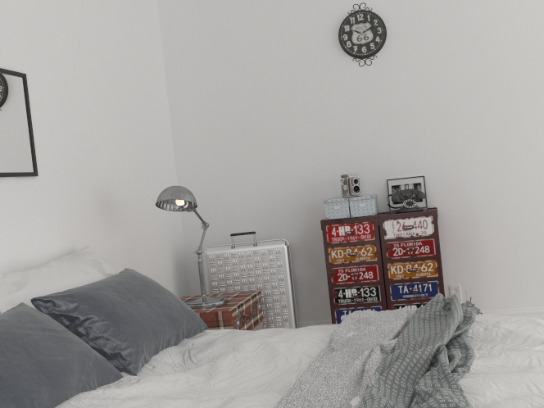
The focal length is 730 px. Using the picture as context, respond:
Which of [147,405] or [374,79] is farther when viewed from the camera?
[374,79]

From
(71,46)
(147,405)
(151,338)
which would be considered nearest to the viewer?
(147,405)

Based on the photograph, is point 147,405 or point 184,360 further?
point 184,360

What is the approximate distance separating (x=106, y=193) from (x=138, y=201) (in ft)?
1.46

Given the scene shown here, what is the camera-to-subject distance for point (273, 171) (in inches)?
202

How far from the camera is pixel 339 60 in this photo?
4991mm

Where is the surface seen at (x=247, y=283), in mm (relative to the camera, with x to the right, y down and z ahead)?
(-163, 534, 4909)

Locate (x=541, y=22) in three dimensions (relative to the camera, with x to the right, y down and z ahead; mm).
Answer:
(1748, -1175, 4681)

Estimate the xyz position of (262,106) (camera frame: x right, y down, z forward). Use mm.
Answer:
(-66, -690, 5129)

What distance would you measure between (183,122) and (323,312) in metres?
1.69

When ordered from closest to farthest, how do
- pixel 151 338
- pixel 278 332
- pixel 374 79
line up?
pixel 151 338 → pixel 278 332 → pixel 374 79

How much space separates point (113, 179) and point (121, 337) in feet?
5.57

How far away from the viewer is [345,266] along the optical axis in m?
4.77

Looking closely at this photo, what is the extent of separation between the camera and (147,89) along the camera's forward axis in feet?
16.2

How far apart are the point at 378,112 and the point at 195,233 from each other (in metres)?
1.57

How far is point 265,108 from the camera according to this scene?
5128 mm

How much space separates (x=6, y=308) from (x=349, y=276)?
8.18ft

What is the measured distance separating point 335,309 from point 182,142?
1639mm

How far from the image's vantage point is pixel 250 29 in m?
5.12

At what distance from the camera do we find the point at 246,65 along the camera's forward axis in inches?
202

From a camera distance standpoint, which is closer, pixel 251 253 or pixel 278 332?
pixel 278 332

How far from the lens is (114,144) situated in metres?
4.35

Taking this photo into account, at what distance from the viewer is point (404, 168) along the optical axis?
4.93 meters
